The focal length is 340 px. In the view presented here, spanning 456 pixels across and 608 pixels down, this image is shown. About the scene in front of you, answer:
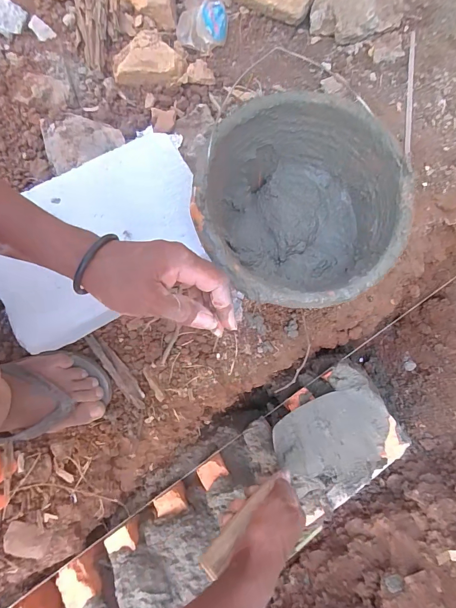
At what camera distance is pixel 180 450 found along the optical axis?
1.927 ft

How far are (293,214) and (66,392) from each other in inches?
15.79

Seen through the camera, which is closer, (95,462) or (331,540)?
(95,462)

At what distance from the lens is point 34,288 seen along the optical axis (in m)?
0.447

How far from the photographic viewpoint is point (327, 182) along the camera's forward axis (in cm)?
48.1

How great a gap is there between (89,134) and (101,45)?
19.2 centimetres

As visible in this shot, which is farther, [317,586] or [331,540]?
[331,540]

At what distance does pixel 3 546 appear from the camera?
1.529ft

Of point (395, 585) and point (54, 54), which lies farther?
point (54, 54)

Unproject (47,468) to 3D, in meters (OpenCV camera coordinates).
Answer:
(-0.257, 0.235, 0.488)

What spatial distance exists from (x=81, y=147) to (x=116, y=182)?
0.388ft

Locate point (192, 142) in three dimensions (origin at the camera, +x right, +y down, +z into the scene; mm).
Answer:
(-60, -273, 578)

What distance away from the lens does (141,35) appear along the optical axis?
1.889 feet

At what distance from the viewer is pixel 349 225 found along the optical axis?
0.462 meters

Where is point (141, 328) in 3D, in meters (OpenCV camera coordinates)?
(-0.133, 0.038, 0.530)

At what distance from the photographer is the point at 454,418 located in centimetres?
64.6

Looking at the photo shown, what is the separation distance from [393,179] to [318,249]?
0.121 meters

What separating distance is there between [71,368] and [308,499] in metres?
0.391

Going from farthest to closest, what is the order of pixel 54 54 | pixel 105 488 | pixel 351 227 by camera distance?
pixel 54 54 > pixel 105 488 > pixel 351 227

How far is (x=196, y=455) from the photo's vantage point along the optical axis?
579 mm

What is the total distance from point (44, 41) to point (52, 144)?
0.625 ft

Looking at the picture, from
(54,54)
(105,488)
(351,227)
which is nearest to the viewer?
(351,227)

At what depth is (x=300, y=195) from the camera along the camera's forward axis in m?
0.470
